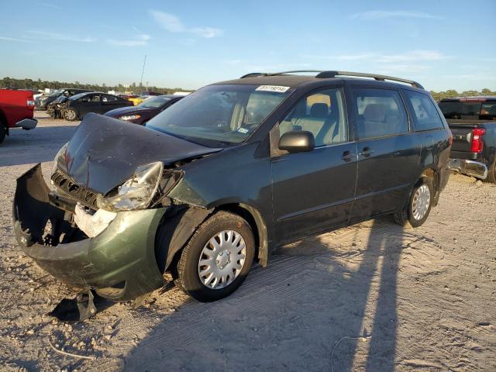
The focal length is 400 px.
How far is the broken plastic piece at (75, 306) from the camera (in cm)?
301.8
